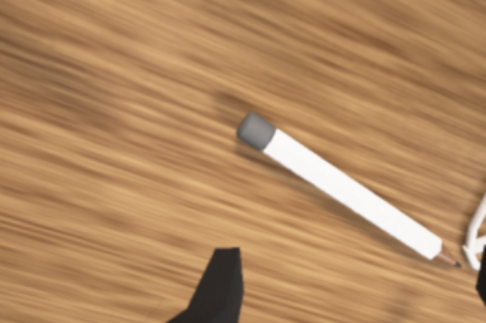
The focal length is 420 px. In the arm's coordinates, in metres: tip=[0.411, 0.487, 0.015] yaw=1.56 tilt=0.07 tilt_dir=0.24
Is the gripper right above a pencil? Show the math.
Pencil: at (340, 186)
Spot straight below the gripper: (346, 199)
Error right in the image ~ -0.002 m
Error up in the image ~ 0.005 m
Image right, in the arm's axes = (cos(yaw), sin(yaw)) = (cos(1.56), sin(1.56)) = (0.011, 1.000)
Image up, in the arm's axes = (-sin(yaw), cos(yaw)) = (-1.000, 0.011)
Move = error right * image right + error up * image up = -0.002 * (0.011, 1.000) + 0.005 * (-1.000, 0.011) = (-0.005, -0.002) m
Goal = tip + move = (0.411, 0.487) + (-0.005, -0.002) = (0.406, 0.485) m
Length of the move = sqrt((-0.005)**2 + (-0.002)**2) = 0.005 m
Lined up (within 0.02 m)? 0.005 < 0.02, so yes
